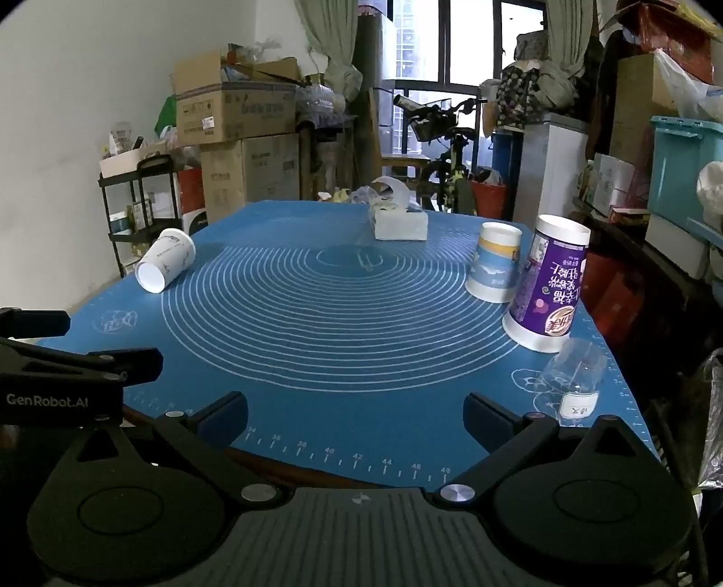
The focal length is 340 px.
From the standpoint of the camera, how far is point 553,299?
0.281 m

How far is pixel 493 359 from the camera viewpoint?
29.6 centimetres

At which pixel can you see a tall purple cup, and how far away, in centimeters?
(548, 289), 27.9 centimeters

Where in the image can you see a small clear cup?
(571, 379)

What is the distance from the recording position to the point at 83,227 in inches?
40.68

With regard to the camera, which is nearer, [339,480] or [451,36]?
[339,480]

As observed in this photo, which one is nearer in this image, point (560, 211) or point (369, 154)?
point (560, 211)

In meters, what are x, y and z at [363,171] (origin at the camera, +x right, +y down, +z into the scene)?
(0.003, -1.037, 2.232)

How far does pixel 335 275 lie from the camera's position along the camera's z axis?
440mm

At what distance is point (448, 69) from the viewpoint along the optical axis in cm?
255.6

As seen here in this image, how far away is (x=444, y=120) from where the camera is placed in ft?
4.839

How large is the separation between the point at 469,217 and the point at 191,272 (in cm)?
58.5

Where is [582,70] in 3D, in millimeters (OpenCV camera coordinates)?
(1334, -1510, 1299)

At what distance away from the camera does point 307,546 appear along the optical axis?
44mm

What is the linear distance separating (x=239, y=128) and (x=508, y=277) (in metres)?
1.095

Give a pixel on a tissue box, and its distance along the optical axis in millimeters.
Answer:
(399, 221), 538 millimeters

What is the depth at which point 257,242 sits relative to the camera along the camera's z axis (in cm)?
54.7

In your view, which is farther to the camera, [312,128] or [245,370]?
[312,128]

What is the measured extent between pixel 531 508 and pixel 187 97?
1.390 metres

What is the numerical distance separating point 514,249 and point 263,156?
1.145 metres
